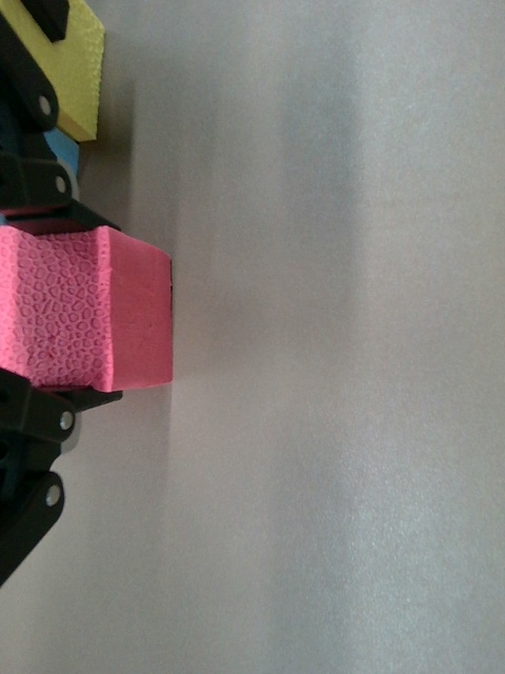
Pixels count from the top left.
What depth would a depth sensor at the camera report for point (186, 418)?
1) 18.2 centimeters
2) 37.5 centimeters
1
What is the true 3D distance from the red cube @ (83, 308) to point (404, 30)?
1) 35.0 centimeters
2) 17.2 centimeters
2
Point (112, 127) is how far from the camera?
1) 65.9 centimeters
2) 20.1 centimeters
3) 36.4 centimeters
2
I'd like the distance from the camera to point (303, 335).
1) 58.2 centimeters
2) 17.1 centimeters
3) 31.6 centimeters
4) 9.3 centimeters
2
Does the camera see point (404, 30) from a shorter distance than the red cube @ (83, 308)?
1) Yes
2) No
2
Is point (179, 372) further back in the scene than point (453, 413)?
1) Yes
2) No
1
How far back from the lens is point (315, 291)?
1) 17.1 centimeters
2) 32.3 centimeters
1
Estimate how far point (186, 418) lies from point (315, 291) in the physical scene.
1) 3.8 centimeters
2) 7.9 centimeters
2
